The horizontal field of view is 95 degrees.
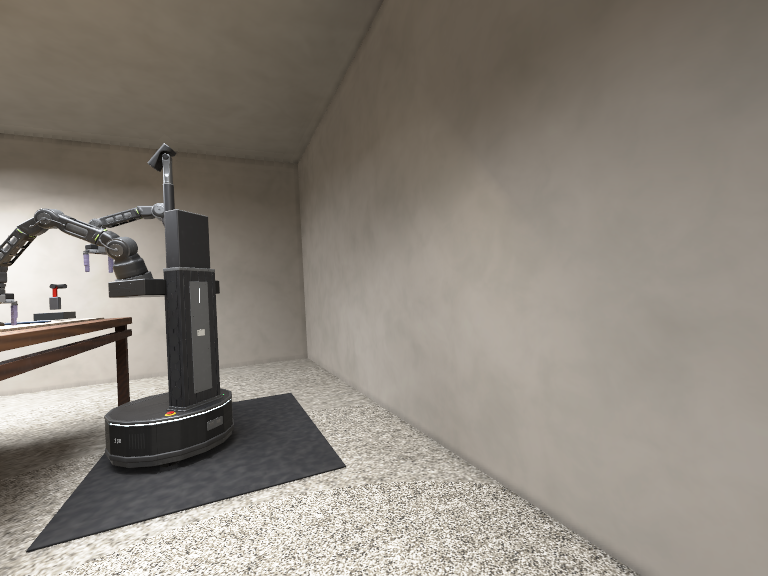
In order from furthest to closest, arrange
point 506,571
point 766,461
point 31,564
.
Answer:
point 31,564 > point 506,571 > point 766,461

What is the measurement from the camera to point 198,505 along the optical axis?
1.353 m

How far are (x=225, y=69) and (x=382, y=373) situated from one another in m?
2.616

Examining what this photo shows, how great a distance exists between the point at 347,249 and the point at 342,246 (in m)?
0.139

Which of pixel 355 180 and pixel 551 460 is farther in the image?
pixel 355 180

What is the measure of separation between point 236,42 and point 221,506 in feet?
9.233

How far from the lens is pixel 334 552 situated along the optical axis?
107.5 cm

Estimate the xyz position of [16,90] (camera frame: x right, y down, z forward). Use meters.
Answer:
(-2.980, -1.601, 2.836)

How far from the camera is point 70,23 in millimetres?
2207

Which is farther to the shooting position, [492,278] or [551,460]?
[492,278]

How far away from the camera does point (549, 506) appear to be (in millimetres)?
1190

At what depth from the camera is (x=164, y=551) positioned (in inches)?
44.11

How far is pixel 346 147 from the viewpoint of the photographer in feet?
9.526

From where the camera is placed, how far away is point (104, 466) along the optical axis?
5.680ft

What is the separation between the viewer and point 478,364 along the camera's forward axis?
1495mm

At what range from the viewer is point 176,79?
281.0 cm

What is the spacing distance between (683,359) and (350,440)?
5.077 ft

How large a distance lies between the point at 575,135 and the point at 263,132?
3524 mm

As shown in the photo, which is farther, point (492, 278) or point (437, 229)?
point (437, 229)

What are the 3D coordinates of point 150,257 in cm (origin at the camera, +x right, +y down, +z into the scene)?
(-264.6, -34.6, 396.4)

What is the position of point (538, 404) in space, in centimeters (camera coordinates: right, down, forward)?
(53.6, 40.4, 121.4)

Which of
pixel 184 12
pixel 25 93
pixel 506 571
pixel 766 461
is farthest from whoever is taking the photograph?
pixel 25 93

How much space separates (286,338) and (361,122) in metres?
2.934
